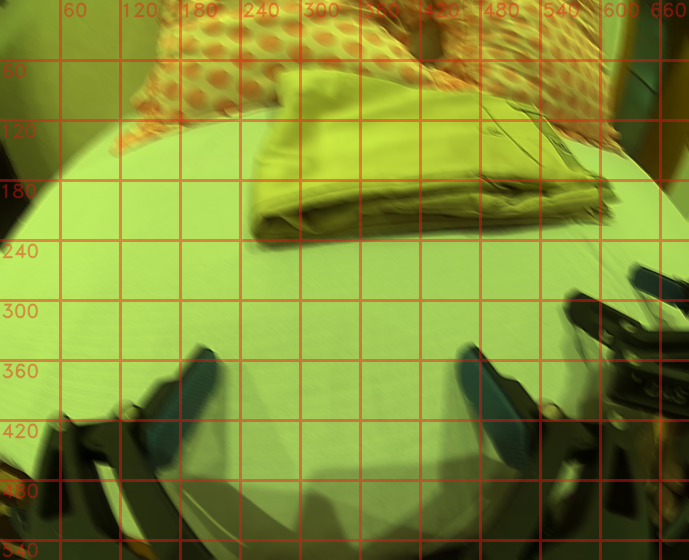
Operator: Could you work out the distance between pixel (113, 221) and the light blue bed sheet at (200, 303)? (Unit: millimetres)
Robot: 138 mm
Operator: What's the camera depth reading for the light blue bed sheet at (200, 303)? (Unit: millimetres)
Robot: 135 mm
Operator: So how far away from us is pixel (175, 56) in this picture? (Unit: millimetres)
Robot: 254 mm
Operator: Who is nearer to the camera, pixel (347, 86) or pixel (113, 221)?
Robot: Pixel (113, 221)
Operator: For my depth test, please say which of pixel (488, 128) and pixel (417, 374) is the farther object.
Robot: Pixel (488, 128)
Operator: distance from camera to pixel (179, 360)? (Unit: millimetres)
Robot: 114 mm
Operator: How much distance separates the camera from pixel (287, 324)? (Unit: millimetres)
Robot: 129 mm
